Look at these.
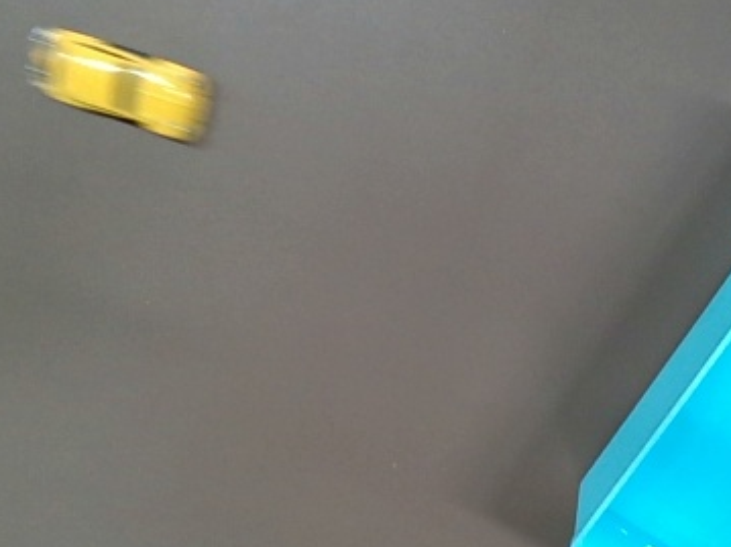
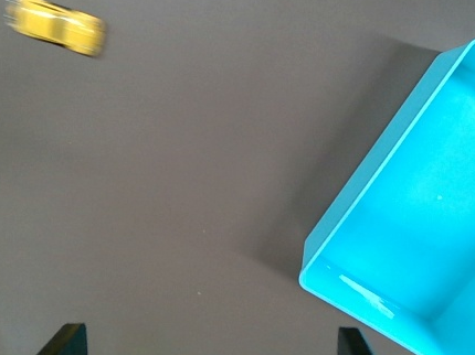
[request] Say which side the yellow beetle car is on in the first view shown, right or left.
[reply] left
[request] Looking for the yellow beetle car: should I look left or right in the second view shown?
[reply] left
